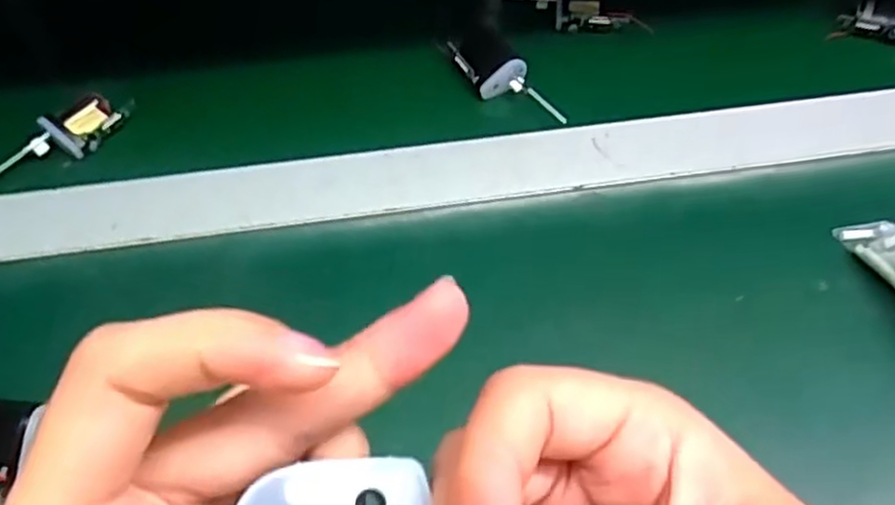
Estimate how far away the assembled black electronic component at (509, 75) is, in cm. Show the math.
Endpoints: (446, 42), (567, 123)
Actual size ≈ 9.7 cm
Apparent size = √((567 - 446)² + (123 - 42)²) = 146 px
Focal length ≈ 700 px
Depth = focal length × actual size / apparent size = 700 × 9.7 / 146 = 46.5 cm
